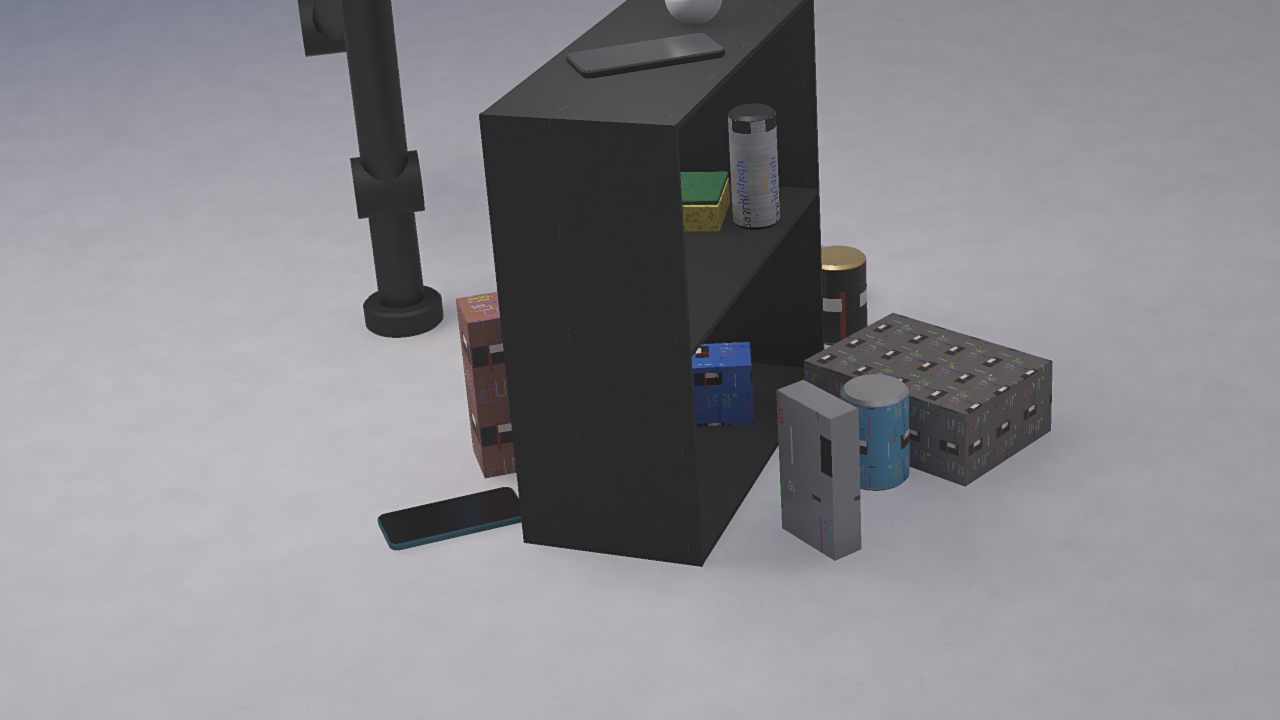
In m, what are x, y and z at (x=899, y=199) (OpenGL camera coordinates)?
(0.385, 0.238, -3.005)

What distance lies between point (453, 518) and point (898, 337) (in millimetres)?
563

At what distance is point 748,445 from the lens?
2.321 meters

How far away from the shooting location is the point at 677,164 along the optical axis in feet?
6.265

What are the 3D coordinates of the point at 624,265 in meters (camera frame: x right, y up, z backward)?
(-0.015, 0.092, -1.977)

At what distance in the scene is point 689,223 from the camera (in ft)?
7.479

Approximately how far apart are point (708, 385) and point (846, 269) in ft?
0.920

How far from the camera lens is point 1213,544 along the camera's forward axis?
2072 millimetres

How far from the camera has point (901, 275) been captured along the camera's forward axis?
2749 mm

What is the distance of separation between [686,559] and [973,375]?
0.406 meters

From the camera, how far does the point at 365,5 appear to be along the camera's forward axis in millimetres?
2422

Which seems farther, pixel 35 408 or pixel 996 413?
pixel 35 408

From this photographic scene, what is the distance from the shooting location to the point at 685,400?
201.9 cm

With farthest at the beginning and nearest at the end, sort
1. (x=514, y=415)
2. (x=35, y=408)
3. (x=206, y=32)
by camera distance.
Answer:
(x=206, y=32), (x=35, y=408), (x=514, y=415)

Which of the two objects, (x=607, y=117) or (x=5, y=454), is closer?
(x=607, y=117)

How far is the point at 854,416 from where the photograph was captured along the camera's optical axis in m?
2.038

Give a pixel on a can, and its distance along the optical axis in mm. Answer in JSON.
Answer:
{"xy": [843, 292], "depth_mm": 2525}

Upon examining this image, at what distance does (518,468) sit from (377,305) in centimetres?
62.9
